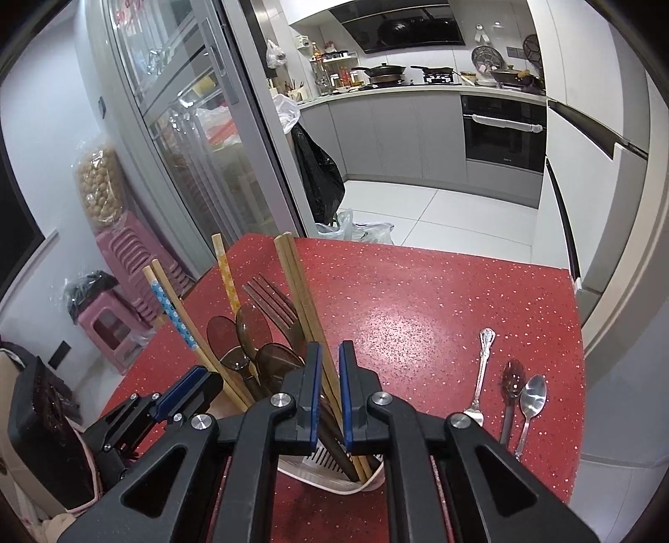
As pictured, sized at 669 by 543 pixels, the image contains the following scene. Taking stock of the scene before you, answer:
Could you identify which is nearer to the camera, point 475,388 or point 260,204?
point 475,388

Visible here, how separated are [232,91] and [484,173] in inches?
63.38

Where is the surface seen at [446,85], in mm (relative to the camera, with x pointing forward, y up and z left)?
(1083, 1220, -725)

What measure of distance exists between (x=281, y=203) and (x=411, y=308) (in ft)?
1.188

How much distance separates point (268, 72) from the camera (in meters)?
1.620

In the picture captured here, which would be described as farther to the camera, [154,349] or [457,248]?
[457,248]

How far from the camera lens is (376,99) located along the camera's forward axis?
143.1cm

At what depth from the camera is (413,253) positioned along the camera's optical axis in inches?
17.31

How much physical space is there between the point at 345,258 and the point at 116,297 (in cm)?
138.9

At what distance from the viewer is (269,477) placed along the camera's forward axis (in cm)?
4.9

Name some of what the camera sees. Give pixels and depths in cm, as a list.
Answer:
- red table [397,313]: 35.6 cm
- fork [272,303]: 16.6 cm

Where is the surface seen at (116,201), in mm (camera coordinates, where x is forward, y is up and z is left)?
(950, 440, 1107)

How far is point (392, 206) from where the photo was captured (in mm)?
1648

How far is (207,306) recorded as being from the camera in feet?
1.596

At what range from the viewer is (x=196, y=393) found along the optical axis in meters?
0.150

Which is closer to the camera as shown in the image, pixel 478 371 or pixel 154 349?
pixel 478 371

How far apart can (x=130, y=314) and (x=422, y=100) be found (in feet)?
7.293

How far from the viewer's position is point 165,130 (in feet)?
2.086
